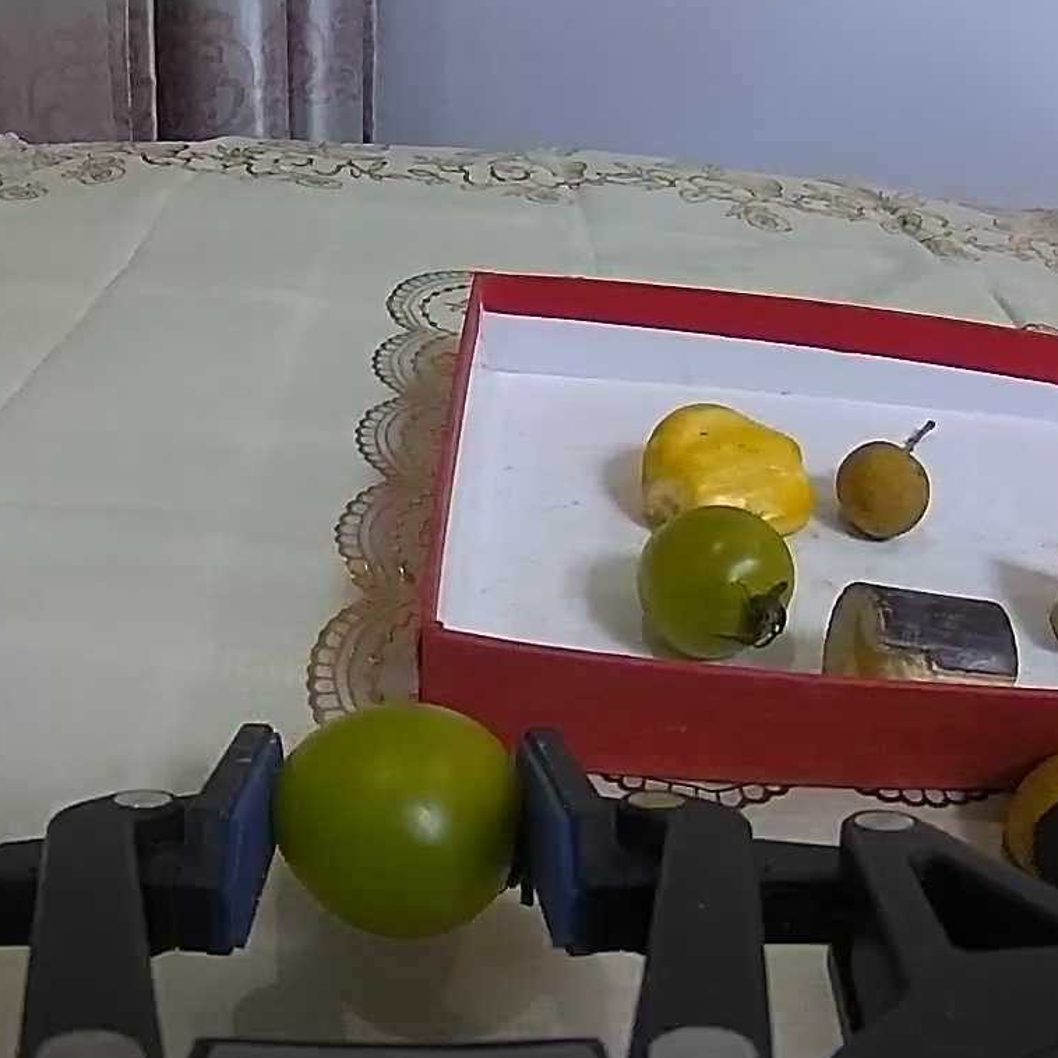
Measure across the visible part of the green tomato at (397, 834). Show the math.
Actual size ≈ 3.1 cm
Edge pixels: (397, 702), (397, 938)
Size in pixels = 938 - 702 = 236 px
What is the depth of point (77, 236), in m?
0.462
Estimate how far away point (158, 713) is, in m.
0.214
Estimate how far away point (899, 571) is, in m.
0.261
